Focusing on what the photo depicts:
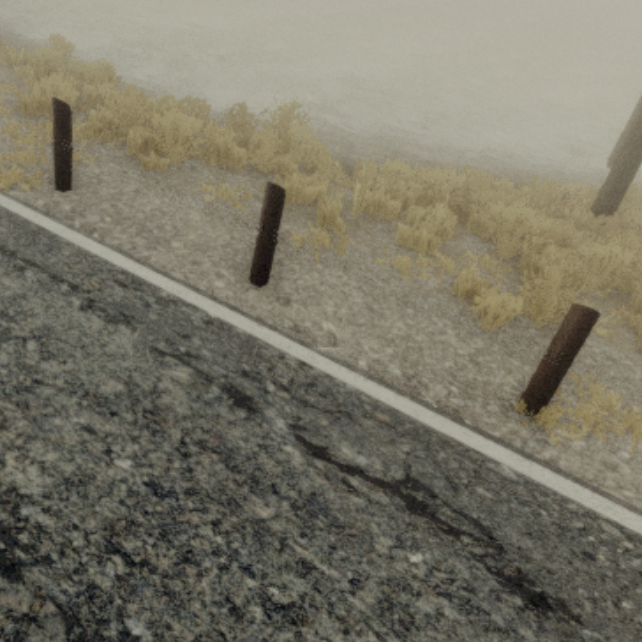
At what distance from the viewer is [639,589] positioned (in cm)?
360

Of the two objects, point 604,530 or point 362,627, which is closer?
point 362,627

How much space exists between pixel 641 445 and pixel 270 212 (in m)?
3.38

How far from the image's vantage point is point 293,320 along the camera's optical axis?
499cm

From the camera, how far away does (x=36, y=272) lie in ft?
14.5

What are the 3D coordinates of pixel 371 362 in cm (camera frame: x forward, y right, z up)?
(479, 38, -30)

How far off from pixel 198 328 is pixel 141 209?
2235 mm

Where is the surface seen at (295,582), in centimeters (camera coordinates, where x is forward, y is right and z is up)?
(305, -15, -127)

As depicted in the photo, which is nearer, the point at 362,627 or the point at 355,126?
the point at 362,627

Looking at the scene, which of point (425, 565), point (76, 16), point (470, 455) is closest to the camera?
point (425, 565)

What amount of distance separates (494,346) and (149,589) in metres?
3.64

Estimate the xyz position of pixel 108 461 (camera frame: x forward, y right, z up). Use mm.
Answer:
(3274, -1227, -783)

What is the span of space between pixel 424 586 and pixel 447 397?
1705 millimetres

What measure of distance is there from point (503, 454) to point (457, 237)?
342 centimetres

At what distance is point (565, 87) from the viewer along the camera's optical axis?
1741 centimetres

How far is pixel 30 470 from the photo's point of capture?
3.10m

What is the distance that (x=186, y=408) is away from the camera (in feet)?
12.2

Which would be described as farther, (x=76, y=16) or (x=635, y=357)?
(x=76, y=16)

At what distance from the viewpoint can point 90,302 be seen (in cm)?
430

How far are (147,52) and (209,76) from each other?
6.54 feet

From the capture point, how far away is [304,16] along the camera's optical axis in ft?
64.5

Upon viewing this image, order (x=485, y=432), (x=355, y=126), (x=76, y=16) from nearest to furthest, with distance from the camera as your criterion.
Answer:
(x=485, y=432), (x=355, y=126), (x=76, y=16)

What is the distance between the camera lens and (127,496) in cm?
314
